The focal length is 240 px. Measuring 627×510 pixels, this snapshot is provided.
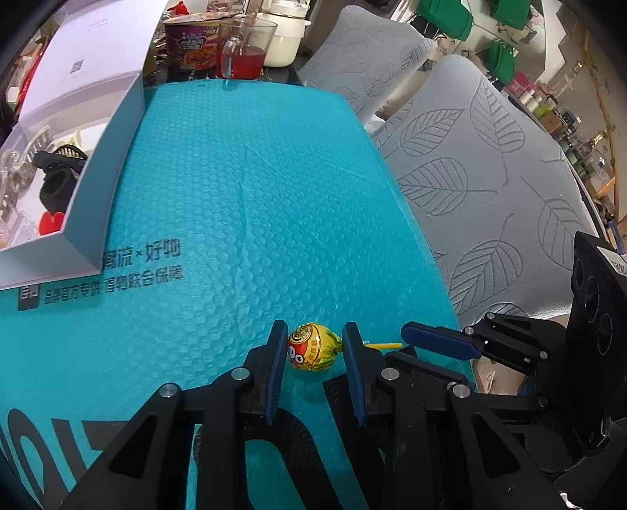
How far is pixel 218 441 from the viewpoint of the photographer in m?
0.048

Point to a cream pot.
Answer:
(284, 39)

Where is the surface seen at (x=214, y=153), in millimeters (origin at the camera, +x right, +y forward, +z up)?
(-95, 203, 109)

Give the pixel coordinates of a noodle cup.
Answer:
(192, 45)

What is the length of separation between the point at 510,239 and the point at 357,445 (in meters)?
0.316

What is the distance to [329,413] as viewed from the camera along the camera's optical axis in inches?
5.75

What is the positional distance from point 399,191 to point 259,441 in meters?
0.269

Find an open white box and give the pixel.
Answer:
[78, 165]

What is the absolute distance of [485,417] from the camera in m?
0.049

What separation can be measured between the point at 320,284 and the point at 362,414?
0.123 m

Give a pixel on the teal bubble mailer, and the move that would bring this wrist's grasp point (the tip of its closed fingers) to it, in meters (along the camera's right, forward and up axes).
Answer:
[255, 196], offset (-0.049, 0.067, 0.094)

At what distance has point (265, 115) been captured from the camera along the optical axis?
0.244 meters

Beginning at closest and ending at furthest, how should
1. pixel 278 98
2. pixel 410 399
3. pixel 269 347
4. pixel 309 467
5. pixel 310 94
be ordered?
pixel 410 399, pixel 269 347, pixel 309 467, pixel 278 98, pixel 310 94

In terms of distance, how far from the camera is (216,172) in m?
0.195

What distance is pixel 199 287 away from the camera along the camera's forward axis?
0.505 feet

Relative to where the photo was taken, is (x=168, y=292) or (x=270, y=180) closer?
(x=168, y=292)

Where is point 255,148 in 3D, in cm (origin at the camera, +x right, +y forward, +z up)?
(-5.8, 22.0, 11.8)

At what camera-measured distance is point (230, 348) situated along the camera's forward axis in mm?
145

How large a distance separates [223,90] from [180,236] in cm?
22.9

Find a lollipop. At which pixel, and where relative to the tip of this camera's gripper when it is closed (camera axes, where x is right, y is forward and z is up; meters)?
[314, 347], offset (0.001, -0.021, -0.004)

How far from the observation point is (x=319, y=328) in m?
0.116

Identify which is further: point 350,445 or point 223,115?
point 223,115
